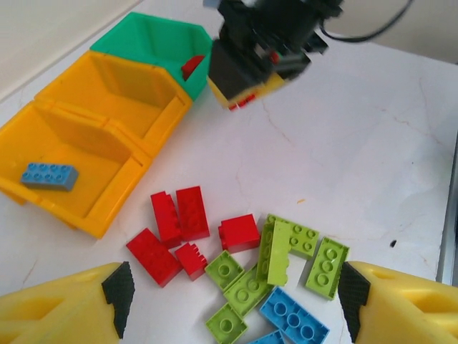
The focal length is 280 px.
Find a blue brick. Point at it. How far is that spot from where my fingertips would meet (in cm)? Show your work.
Where the fingertips would meet: at (234, 276), depth ~ 9.4 cm
Blue brick: at (40, 175), depth ~ 37.5 cm
Forward = object depth - fingertip depth = 37.5 - 9.4 = 28.1 cm
Right of the fingertips ~ -25.6 cm
Down from the fingertips ~ -2.9 cm
Total distance = sqrt(forward**2 + right**2 + down**2) = sqrt(28.1**2 + (-25.6)**2 + (-2.9)**2) = 38.1 cm
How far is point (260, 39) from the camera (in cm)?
22.1
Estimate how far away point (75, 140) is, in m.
0.407
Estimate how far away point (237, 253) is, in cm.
33.8
